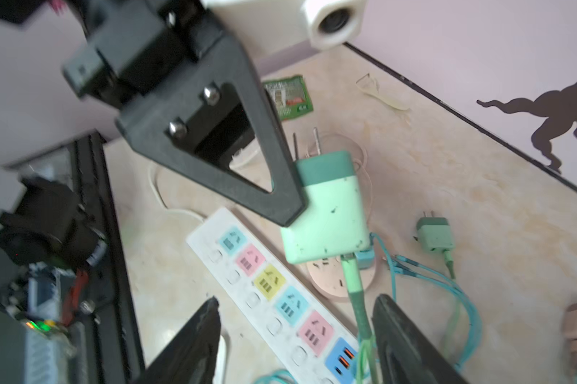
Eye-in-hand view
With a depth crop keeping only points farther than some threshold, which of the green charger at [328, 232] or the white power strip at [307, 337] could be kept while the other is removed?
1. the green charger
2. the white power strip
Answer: 2
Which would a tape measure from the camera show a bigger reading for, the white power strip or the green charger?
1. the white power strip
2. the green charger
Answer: 1
